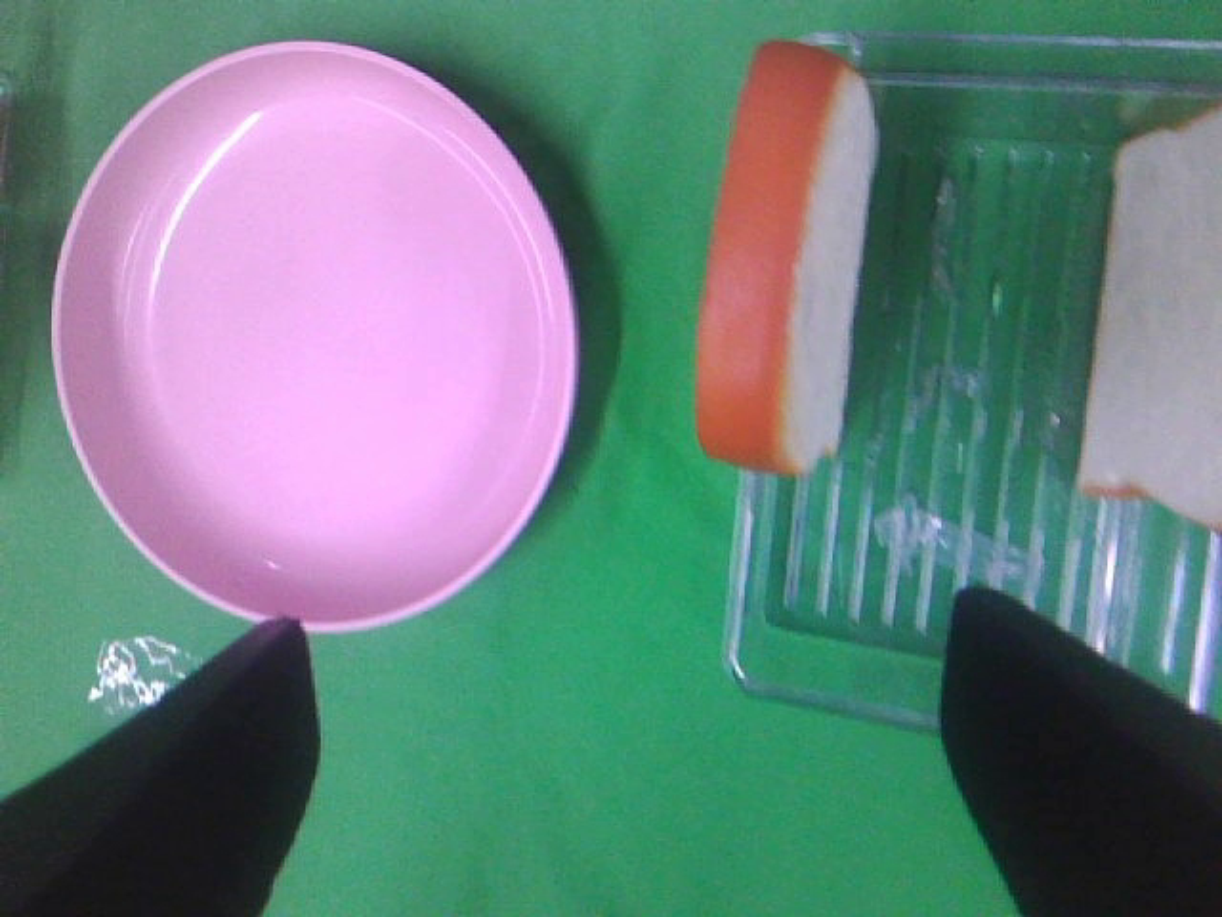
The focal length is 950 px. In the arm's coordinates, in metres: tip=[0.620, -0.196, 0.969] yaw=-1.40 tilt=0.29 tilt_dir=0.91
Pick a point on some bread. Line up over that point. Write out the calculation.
Bread: pixel (778, 300)
Spot straight below the gripper: (724, 417)
Gap right in the picture ≈ 0.019 m
Gap up in the picture ≈ 0.045 m
Picture right, in the arm's axes = (cos(yaw), sin(yaw)) = (cos(-1.40), sin(-1.40)) = (0.170, -0.985)
Picture up, in the arm's axes = (-sin(yaw), cos(yaw)) = (0.985, 0.170)
Move = gap right × picture right + gap up × picture up = 0.019 × (0.170, -0.985) + 0.045 × (0.985, 0.170) = (0.048, -0.011) m
Goal = tip + move = (0.620, -0.196) + (0.048, -0.011) = (0.668, -0.207) m
Distance to move = √(0.048² + (-0.011)²) = 0.049 m
Lined up to begin with (within 0.02 m)? 0.049 ≥ 0.02, so no
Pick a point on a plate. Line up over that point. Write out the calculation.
Plate: pixel (316, 335)
Spot straight below the gripper: (724, 417)
Gap right in the picture ≈ -0.159 m
Gap up in the picture ≈ 0.027 m
Picture right, in the arm's axes = (cos(yaw), sin(yaw)) = (cos(-1.40), sin(-1.40)) = (0.170, -0.985)
Picture up, in the arm's axes = (-sin(yaw), cos(yaw)) = (0.985, 0.170)
Move = gap right × picture right + gap up × picture up = -0.159 × (0.170, -0.985) + 0.027 × (0.985, 0.170) = (0.000, 0.161) m
Goal = tip + move = (0.620, -0.196) + (0.000, 0.161) = (0.620, -0.035) m
Distance to move = √(0.000² + 0.161²) = 0.161 m
Lined up to begin with (within 0.02 m)? 0.161 ≥ 0.02, so no
